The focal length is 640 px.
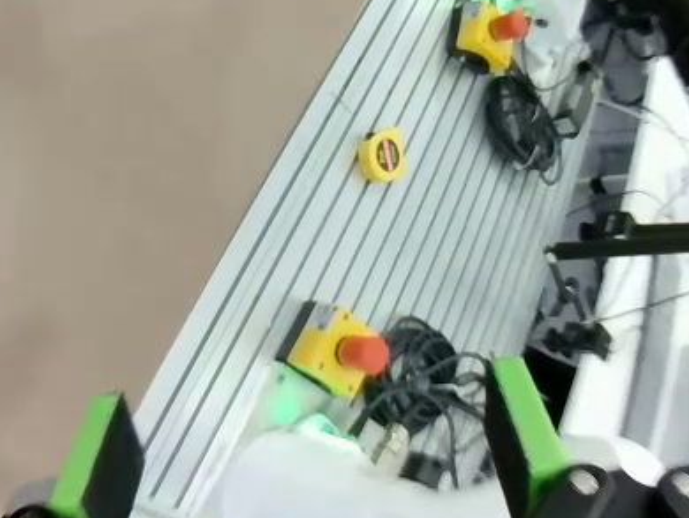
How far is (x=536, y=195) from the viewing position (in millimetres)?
997

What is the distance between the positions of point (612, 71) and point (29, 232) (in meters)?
3.070

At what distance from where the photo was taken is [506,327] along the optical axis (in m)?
0.946

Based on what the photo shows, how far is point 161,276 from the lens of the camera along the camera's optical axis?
42.5cm

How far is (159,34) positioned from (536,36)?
70.2cm

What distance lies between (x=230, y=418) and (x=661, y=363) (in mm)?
884

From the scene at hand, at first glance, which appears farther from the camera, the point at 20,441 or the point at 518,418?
the point at 20,441

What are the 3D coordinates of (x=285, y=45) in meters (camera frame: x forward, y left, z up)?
(0.493, 0.046, 0.171)

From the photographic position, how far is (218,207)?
0.454 m

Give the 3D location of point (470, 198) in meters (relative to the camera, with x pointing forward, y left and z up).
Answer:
(0.887, -0.178, 0.083)

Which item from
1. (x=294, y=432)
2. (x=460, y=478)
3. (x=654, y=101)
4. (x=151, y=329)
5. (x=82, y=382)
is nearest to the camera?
(x=82, y=382)

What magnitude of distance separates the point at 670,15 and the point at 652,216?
189.9 centimetres

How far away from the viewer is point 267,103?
48.3 cm

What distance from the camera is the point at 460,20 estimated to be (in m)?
0.860

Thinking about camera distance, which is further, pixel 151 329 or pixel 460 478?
pixel 460 478

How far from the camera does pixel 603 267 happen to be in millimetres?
995

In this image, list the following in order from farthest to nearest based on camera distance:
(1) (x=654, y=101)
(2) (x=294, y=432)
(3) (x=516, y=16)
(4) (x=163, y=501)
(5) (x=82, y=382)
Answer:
1. (1) (x=654, y=101)
2. (3) (x=516, y=16)
3. (2) (x=294, y=432)
4. (4) (x=163, y=501)
5. (5) (x=82, y=382)

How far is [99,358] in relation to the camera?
0.394m

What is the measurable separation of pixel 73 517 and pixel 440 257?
2.508 feet

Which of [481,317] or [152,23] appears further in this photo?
[481,317]

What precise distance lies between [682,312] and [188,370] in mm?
1062

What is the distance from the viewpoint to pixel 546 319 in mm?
1017

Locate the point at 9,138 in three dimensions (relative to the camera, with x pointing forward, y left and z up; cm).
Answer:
(35.0, 20.4, 7.1)
